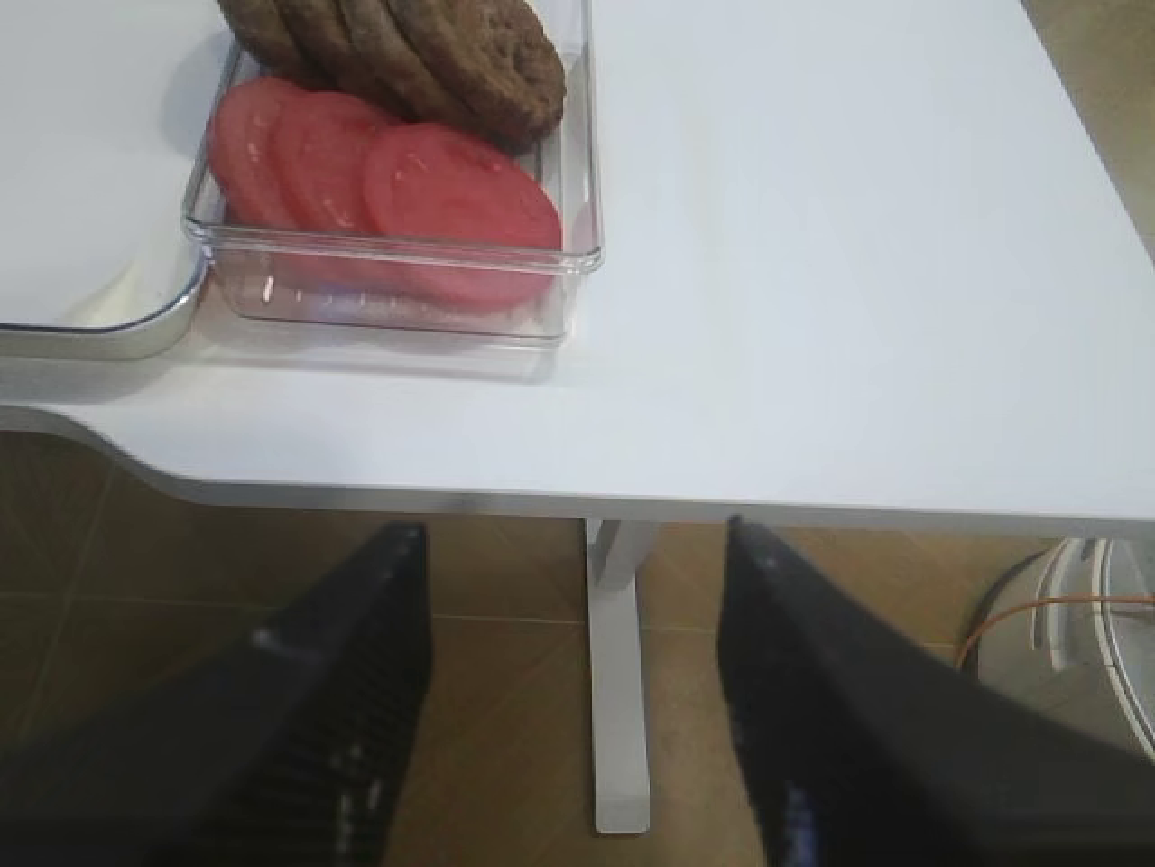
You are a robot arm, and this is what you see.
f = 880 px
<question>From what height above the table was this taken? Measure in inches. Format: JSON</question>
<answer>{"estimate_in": 10.3}</answer>
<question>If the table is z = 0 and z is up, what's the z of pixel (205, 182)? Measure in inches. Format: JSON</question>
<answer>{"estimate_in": 1.8}</answer>
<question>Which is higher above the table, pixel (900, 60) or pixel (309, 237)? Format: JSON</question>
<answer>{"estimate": "pixel (309, 237)"}</answer>
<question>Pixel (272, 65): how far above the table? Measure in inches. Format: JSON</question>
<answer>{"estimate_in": 1.8}</answer>
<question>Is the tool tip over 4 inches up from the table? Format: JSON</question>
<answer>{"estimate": true}</answer>
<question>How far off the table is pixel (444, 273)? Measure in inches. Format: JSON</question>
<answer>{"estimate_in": 1.4}</answer>
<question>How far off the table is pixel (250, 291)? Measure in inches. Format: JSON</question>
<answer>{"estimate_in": 0.7}</answer>
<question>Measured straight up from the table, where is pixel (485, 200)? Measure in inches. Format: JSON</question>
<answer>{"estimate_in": 0.9}</answer>
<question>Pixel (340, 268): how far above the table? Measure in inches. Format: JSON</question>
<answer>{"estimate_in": 1.4}</answer>
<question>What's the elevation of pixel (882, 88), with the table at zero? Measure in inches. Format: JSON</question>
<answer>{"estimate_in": 0.0}</answer>
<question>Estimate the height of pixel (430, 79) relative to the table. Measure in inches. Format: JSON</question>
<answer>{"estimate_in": 1.8}</answer>
